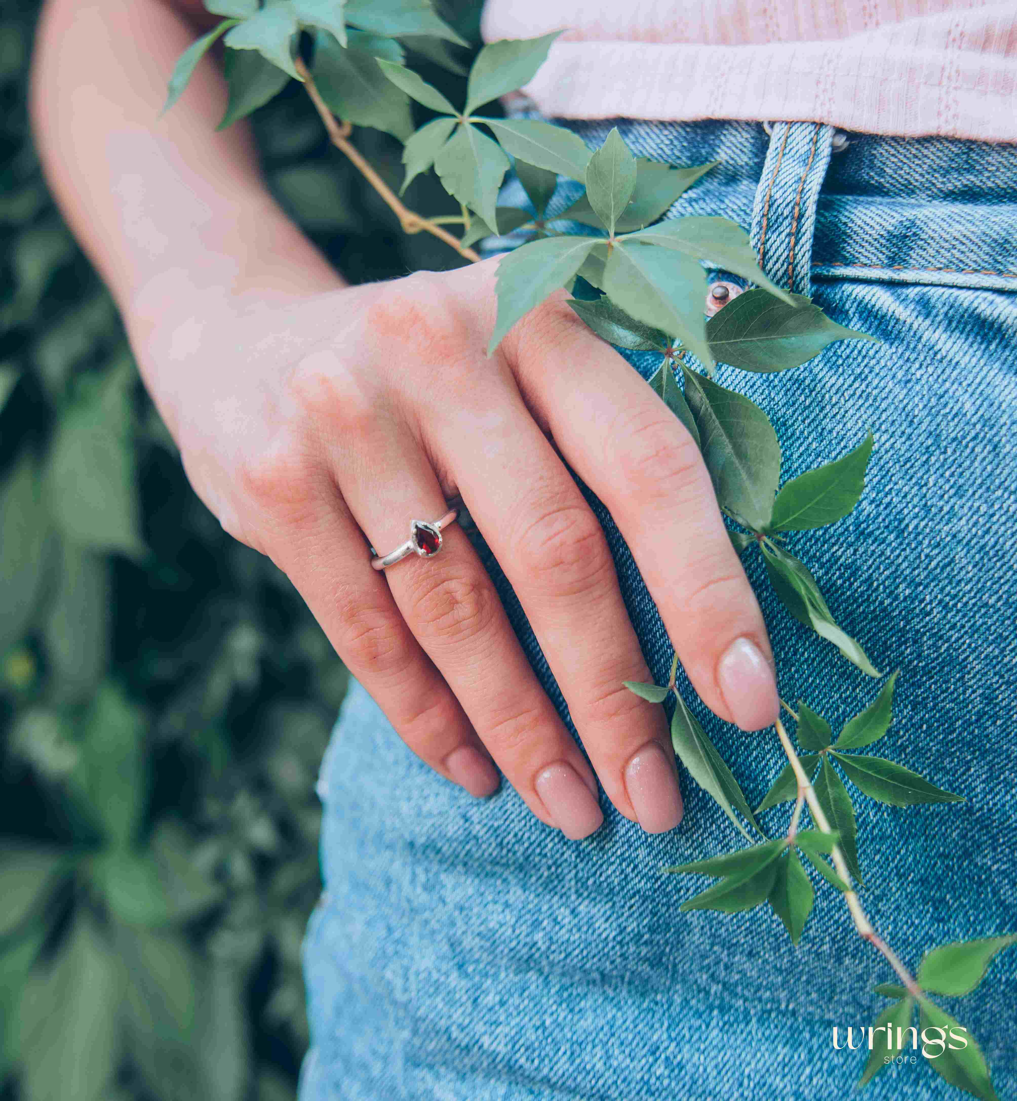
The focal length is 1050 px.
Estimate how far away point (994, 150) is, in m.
0.224
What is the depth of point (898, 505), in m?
0.212
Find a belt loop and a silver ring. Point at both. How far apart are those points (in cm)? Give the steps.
Belt loop: at (791, 202), depth ≈ 22.1 cm
Silver ring: at (418, 541), depth ≈ 22.3 cm
Offset across the image ≈ 10.6 cm
Depth offset = 22.3 - 22.1 = 0.2 cm
Total distance = √(offset across the image² + depth offset²) = √(10.6² + 0.2²) = 10.6 cm
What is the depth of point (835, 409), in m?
0.219
